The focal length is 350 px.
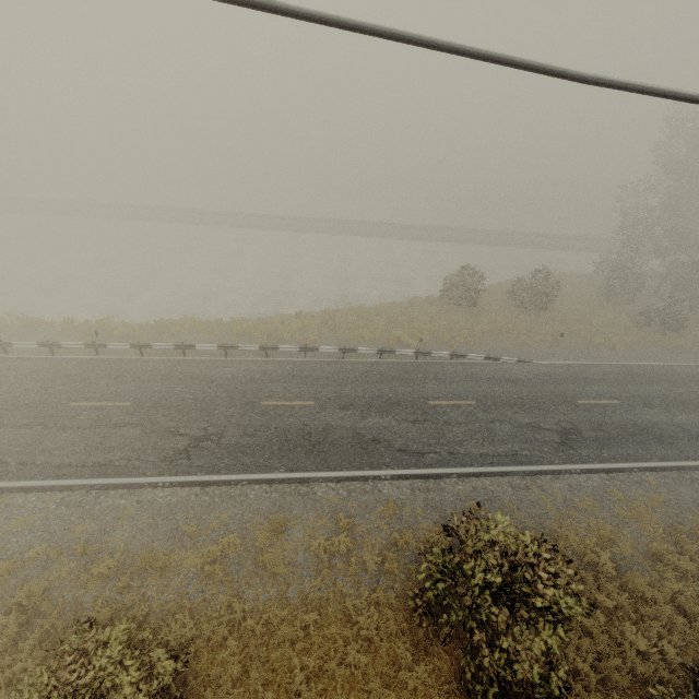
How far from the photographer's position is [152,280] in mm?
27453

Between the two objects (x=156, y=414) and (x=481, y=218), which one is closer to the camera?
(x=156, y=414)

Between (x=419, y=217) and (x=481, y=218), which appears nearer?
(x=419, y=217)

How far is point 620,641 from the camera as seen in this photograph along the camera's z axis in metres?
8.94

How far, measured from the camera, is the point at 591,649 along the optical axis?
839 centimetres

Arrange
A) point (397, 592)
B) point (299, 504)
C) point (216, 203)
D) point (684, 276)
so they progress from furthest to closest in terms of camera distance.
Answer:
point (216, 203)
point (684, 276)
point (299, 504)
point (397, 592)

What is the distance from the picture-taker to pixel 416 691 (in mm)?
7832

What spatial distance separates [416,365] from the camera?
60.8 ft

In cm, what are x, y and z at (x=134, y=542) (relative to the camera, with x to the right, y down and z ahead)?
(-607, 546, 989)

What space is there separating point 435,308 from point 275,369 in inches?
513

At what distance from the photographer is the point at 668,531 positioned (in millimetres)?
11562

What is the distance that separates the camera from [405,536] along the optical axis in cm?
1040

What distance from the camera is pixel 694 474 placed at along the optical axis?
13.8 metres

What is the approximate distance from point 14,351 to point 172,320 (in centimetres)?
712

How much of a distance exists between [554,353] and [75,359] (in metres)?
25.9

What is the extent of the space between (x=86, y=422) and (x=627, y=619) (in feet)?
60.1

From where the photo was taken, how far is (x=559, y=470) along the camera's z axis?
13242 mm

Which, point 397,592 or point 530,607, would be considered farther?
point 397,592

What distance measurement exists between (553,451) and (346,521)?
29.3ft

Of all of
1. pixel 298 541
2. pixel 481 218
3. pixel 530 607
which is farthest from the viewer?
pixel 481 218

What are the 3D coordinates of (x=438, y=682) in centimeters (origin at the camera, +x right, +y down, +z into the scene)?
(204, 761, 800)

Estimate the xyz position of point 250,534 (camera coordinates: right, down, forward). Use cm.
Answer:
(-293, 548, 1034)

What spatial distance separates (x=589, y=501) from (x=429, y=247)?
1368 inches
